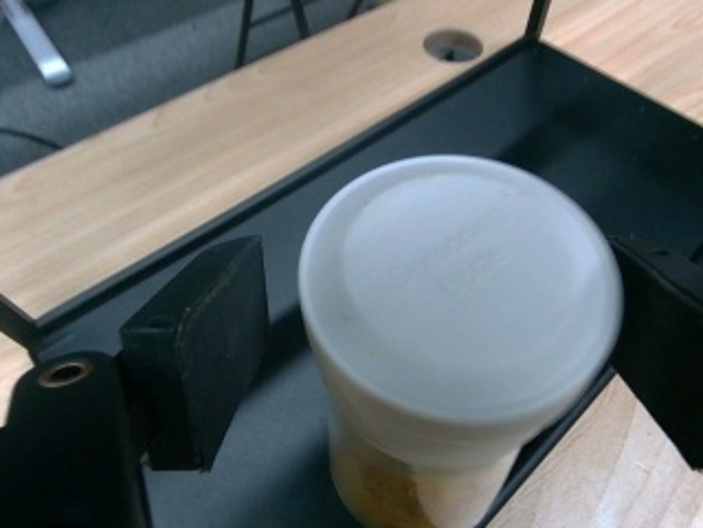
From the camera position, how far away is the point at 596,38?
1.439 ft

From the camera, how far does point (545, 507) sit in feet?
0.648

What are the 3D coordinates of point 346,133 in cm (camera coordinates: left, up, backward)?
(0.3, 10.0, -36.6)

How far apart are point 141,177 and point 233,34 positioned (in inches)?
71.98

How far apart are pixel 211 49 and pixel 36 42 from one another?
0.612m

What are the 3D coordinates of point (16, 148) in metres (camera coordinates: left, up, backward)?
(1.044, 0.362, -1.584)

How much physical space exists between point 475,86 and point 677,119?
159mm

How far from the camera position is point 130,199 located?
33.6 centimetres

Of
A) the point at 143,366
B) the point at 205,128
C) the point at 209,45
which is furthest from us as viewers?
the point at 209,45

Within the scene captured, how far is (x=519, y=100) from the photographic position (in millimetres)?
367

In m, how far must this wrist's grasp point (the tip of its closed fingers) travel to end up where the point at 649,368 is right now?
0.048

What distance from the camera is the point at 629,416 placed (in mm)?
218

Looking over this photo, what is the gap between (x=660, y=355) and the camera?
79 millimetres

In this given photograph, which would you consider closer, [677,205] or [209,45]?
[677,205]

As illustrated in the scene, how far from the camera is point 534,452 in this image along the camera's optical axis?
8.31 inches

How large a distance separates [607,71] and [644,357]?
16.25 inches

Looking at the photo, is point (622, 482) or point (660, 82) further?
point (660, 82)

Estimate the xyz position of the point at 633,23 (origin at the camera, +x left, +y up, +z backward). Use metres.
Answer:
(-0.284, 0.243, -0.454)

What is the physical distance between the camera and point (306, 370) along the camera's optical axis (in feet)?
0.818

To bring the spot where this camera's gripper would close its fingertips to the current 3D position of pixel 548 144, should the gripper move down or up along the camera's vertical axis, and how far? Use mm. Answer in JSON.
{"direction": "up", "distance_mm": 89}

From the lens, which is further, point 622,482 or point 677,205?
point 677,205

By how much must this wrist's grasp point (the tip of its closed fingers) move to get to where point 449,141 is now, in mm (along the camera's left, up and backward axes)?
(-52, 91, -231)

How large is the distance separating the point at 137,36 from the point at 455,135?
78.51 inches

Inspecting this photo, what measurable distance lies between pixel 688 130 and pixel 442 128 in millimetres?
189

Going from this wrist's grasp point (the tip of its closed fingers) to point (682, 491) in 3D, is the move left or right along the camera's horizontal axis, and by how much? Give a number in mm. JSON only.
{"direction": "right", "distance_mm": 127}

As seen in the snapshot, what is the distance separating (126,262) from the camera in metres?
0.305

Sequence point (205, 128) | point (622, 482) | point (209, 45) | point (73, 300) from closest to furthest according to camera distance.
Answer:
point (622, 482), point (73, 300), point (205, 128), point (209, 45)
